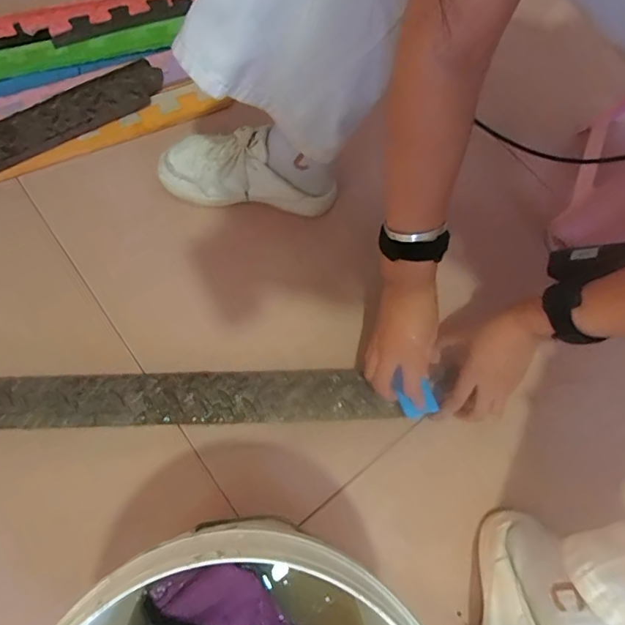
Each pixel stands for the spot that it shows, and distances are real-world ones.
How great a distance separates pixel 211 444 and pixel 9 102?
542mm

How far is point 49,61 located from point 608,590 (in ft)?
2.868

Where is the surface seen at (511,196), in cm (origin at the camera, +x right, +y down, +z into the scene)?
(27.4, -16.2, 64.0)

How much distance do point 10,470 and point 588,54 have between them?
91.9 cm

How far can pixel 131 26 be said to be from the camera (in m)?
0.646

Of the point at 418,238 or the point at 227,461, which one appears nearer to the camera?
the point at 418,238

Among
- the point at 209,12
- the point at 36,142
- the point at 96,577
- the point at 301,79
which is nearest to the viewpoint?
the point at 209,12

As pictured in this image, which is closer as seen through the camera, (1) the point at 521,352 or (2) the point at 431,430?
(1) the point at 521,352

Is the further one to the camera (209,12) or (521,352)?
(521,352)

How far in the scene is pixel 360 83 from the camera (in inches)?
16.67

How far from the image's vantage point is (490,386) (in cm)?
50.8

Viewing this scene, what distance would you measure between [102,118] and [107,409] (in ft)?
1.281

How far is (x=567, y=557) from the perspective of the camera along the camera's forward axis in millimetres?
421

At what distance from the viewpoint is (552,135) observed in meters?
0.623

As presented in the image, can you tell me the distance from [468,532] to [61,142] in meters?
0.697

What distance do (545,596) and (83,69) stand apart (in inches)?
33.20

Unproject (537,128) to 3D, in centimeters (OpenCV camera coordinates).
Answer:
(30.5, -25.2, 62.5)

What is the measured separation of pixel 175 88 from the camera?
0.633 metres

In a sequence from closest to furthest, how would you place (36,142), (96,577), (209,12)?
1. (209,12)
2. (96,577)
3. (36,142)

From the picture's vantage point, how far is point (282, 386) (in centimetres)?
53.0

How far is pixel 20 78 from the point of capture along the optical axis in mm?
607

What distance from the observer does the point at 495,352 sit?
494mm

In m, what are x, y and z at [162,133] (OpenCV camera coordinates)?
(-0.216, -0.257, 0.624)
